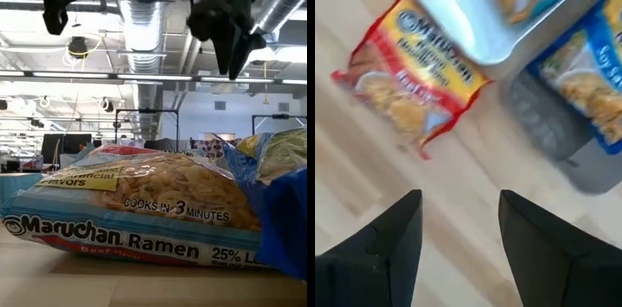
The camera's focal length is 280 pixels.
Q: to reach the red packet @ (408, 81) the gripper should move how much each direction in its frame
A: Left 3.9 centimetres, up 2.7 centimetres and forward 19.0 centimetres.
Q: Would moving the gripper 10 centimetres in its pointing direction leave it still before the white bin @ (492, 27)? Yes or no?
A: Yes.
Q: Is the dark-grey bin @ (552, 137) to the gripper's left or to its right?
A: Right.
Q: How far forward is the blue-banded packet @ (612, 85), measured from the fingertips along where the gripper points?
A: 16.7 centimetres.
